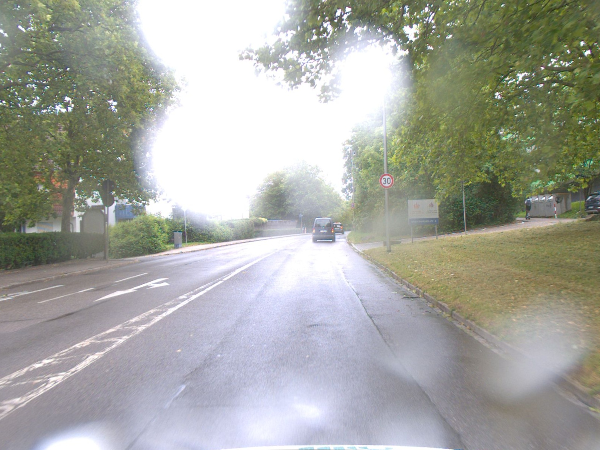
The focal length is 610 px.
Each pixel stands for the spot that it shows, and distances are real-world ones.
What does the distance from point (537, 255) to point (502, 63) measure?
9611 mm

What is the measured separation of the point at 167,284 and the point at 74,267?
412 inches

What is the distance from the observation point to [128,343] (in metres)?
7.87

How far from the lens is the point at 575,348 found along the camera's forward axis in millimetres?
6309

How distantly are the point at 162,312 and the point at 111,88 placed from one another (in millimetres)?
12592

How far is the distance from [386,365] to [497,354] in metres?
1.48

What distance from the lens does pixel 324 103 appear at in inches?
515

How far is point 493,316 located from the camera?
870cm

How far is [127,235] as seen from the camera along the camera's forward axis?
133 ft

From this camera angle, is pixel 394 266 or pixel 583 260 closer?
pixel 583 260

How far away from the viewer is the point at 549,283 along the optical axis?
11.3 meters

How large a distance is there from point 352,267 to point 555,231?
834cm

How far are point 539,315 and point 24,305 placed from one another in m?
10.5

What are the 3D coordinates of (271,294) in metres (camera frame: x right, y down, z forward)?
(-0.62, 1.46, 13.40)

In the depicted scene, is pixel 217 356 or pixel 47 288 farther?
pixel 47 288

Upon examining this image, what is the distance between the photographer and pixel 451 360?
685 cm

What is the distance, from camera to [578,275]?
39.2 ft

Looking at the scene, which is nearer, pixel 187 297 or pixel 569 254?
pixel 187 297

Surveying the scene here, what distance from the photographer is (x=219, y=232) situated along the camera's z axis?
2173 inches

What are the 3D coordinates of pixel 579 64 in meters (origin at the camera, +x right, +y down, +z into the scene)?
(3.47, -1.90, 7.44)

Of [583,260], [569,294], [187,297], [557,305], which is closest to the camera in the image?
[557,305]

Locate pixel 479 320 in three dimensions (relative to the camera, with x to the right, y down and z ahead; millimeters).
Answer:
(2632, 1334, 8806)

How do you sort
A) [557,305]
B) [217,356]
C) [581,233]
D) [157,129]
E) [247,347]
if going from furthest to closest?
[157,129] > [581,233] > [557,305] > [247,347] > [217,356]
